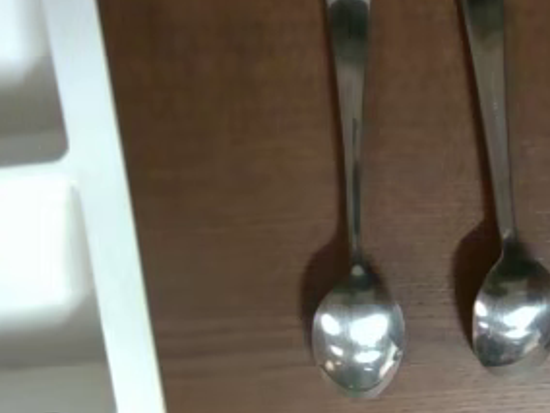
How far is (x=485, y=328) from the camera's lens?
276 millimetres

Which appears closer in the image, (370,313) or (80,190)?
(80,190)

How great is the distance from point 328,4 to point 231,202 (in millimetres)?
95

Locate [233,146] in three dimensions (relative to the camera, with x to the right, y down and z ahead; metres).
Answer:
(-0.017, -0.026, 0.282)

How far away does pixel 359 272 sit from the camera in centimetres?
28.0

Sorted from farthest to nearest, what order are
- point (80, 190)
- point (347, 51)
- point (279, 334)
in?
point (279, 334) → point (347, 51) → point (80, 190)

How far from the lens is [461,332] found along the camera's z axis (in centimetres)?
28.4

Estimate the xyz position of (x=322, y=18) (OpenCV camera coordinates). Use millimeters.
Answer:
(21, -81, 272)

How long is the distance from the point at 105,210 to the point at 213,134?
0.212 ft

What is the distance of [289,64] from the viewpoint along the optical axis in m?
0.276

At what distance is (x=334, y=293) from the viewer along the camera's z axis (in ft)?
0.921

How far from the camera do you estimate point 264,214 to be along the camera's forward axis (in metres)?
0.284

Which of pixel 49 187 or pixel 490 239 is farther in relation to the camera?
pixel 490 239

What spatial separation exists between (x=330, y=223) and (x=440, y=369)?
0.087 metres

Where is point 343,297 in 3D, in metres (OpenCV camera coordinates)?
(0.032, 0.041, 0.280)

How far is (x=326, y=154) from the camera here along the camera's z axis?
279 millimetres

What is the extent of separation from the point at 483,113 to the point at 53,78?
0.602 feet

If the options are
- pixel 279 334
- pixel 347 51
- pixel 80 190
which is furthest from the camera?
pixel 279 334

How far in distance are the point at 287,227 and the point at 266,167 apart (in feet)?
0.093

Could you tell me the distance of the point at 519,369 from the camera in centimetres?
28.2

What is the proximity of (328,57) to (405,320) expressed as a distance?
12.4cm

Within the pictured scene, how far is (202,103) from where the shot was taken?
280mm

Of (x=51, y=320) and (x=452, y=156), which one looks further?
(x=51, y=320)
